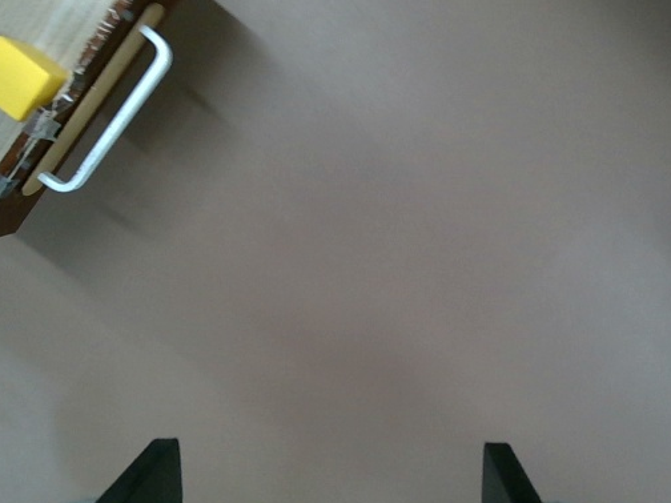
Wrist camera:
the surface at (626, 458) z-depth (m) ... 0.63
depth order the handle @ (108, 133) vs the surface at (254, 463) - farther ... surface at (254, 463)
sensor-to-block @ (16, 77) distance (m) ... 0.44
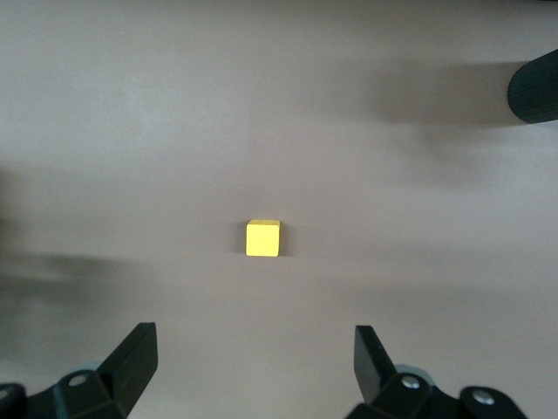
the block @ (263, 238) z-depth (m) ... 0.52
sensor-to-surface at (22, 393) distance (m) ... 0.12
